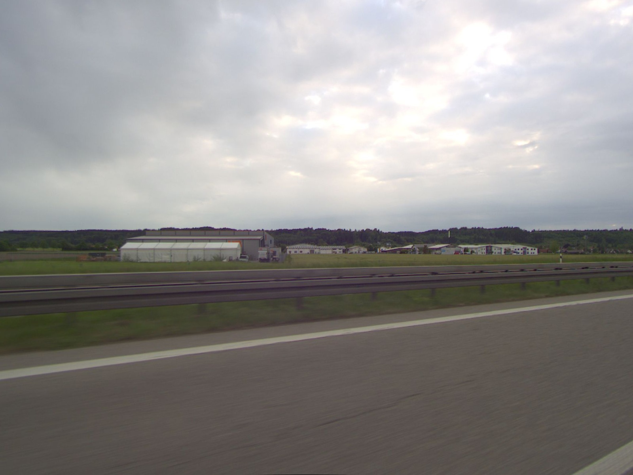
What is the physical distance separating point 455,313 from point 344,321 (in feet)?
8.77

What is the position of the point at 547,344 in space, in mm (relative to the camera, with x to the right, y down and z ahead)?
(3439, 1540, 5879)

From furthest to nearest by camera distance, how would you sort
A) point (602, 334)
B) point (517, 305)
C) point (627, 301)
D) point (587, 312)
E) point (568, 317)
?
point (627, 301), point (517, 305), point (587, 312), point (568, 317), point (602, 334)

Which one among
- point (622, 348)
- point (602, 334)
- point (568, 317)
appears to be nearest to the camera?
point (622, 348)

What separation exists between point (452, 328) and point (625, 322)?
3.86 meters

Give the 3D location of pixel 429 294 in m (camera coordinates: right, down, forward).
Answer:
(2.85, 1.38, 9.92)

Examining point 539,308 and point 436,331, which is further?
point 539,308

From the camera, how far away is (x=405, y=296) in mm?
9425

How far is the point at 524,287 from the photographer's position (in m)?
12.5

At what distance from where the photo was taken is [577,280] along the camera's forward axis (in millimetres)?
14851

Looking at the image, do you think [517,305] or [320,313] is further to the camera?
[517,305]

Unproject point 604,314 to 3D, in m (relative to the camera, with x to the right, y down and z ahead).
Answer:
(6.28, 1.62, 8.65)

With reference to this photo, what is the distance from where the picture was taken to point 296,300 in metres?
7.91

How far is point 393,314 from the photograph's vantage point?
8.03 metres

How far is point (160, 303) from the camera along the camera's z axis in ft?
20.3

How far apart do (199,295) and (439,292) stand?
282 inches

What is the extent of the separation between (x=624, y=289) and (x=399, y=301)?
9.83 metres

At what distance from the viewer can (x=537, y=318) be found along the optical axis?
26.0 feet

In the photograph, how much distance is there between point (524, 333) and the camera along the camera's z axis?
664 cm

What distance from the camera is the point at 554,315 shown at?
8420 millimetres

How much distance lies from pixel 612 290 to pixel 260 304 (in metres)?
12.1

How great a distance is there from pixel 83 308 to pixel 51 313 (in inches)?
15.6

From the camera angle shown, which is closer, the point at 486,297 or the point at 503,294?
the point at 486,297
